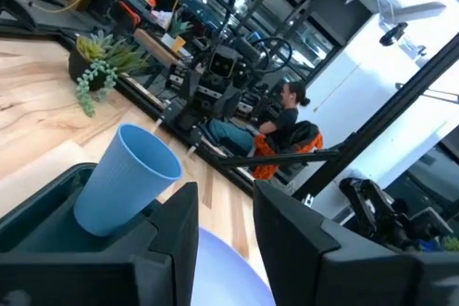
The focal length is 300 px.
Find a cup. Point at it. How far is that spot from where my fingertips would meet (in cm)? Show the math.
Where the fingertips would meet: pixel (224, 194), depth ≈ 11.0 cm
Cup: pixel (125, 181), depth ≈ 28.3 cm
Forward = object depth − fingertip depth = 28.3 − 11.0 = 17.3 cm
Right of the fingertips ≈ -7.8 cm
Down from the fingertips ≈ 1.8 cm
Distance = √(forward² + right² + down²) = √(17.3² + (-7.8)² + 1.8²) = 19.1 cm
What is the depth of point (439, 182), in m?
4.35
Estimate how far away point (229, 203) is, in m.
0.66
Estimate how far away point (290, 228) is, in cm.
7.2
